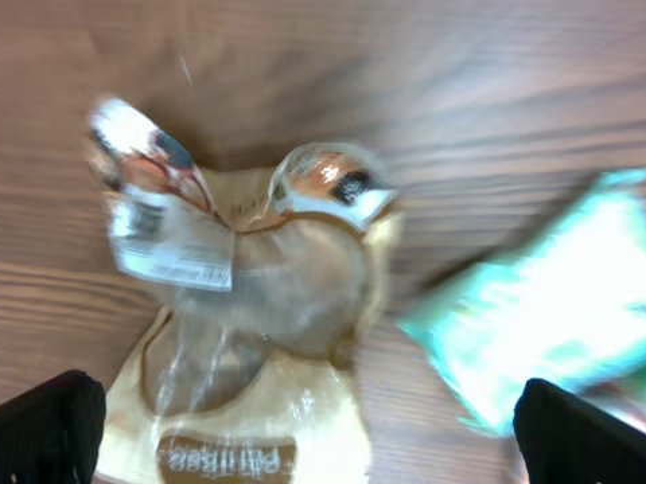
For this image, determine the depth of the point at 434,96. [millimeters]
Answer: About 209 mm
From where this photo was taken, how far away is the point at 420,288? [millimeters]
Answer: About 229 mm
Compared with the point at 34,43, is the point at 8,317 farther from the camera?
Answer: Yes
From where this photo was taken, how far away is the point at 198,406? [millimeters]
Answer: About 208 mm
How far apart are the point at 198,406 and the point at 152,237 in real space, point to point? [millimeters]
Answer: About 89 mm
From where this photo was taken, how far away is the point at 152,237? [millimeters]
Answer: About 173 mm
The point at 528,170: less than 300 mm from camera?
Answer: Yes
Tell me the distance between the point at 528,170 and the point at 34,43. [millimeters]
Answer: About 253 mm
